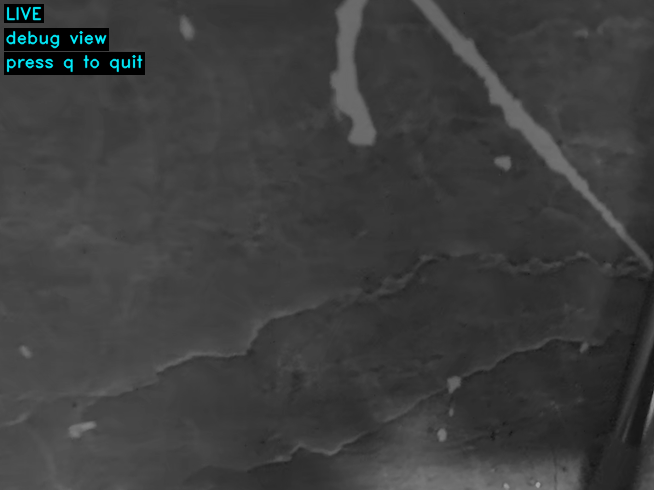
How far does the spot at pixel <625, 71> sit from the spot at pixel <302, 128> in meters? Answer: 0.045
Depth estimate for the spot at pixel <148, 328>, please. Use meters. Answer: 0.102
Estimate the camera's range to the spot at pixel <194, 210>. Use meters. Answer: 0.094
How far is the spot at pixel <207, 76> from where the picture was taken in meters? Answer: 0.087
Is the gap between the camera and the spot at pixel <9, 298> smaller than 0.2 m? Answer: yes
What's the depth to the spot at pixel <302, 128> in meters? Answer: 0.085
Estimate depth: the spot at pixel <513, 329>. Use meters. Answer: 0.086
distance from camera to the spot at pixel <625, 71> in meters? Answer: 0.070
